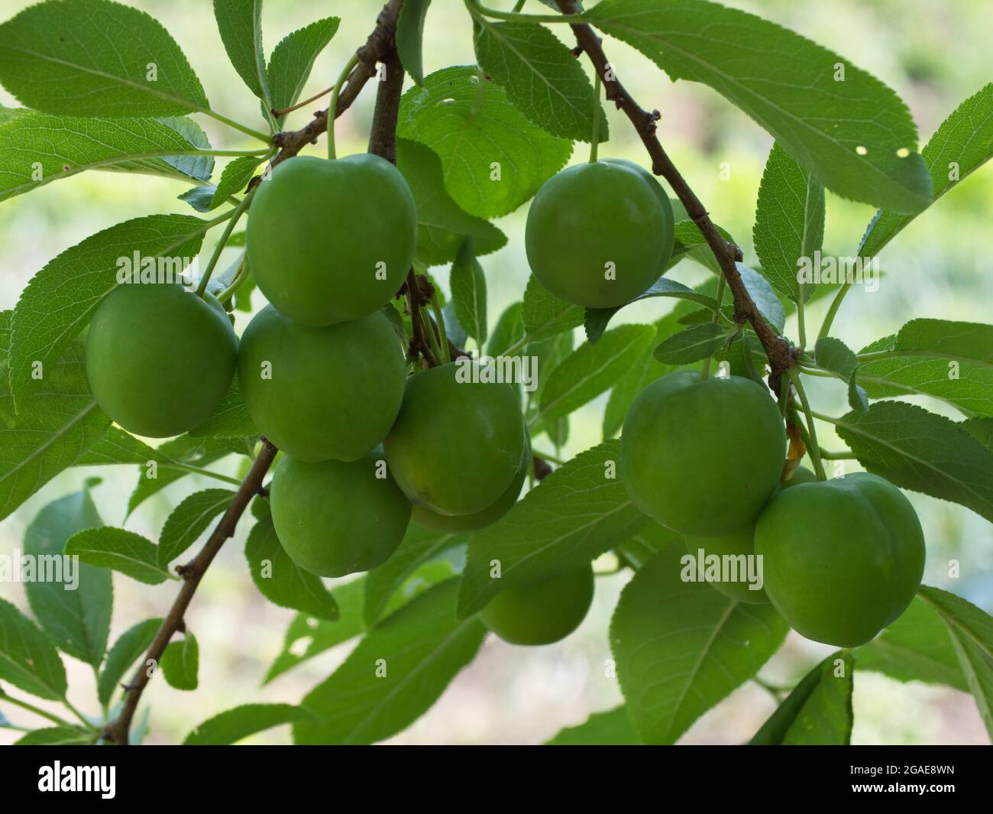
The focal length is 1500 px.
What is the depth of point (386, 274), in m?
0.252
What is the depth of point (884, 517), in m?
0.269
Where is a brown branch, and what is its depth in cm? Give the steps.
Position in the image: (187, 591)
Edges: (109, 740), (270, 444)
Size in pixels = √((270 − 109)² + (740 − 444)²) = 337 px
Actual size ≈ 7.3 cm
Distance = focal length × actual size ÷ size in pixels = 1500 × 7.3 ÷ 337 = 32.5 cm
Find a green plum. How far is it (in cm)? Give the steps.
Position in the image: (331, 237)
Edges: (267, 298), (398, 171)
Size in pixels = √((398 − 267)² + (298 − 171)²) = 182 px
Actual size ≈ 3.1 cm
Distance = focal length × actual size ÷ size in pixels = 1500 × 3.1 ÷ 182 = 25.5 cm
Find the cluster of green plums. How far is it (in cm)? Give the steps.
Position in the image: (761, 517)
Edges: (632, 403), (904, 609)
Size in pixels = √((904 − 632)² + (609 − 403)²) = 341 px
Actual size ≈ 6.1 cm
Distance = focal length × actual size ÷ size in pixels = 1500 × 6.1 ÷ 341 = 26.8 cm
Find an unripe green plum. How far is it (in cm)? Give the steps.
Position in the image: (840, 558)
Edges: (820, 641), (862, 472)
Size in pixels = √((862 − 820)² + (641 − 472)²) = 174 px
Actual size ≈ 3.1 cm
Distance = focal length × actual size ÷ size in pixels = 1500 × 3.1 ÷ 174 = 26.7 cm
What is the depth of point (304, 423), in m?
0.262
